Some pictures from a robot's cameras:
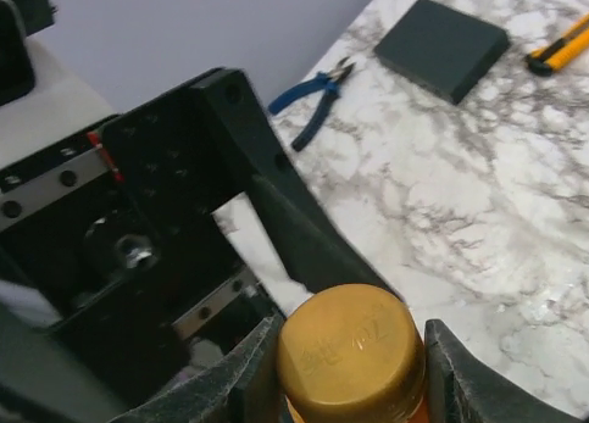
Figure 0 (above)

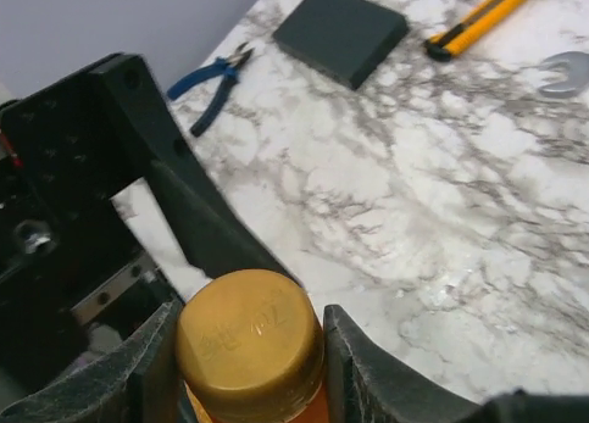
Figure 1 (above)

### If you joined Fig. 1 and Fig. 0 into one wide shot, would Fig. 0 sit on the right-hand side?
no

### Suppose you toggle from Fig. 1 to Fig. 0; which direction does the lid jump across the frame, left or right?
right

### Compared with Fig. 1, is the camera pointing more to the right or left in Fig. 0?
left

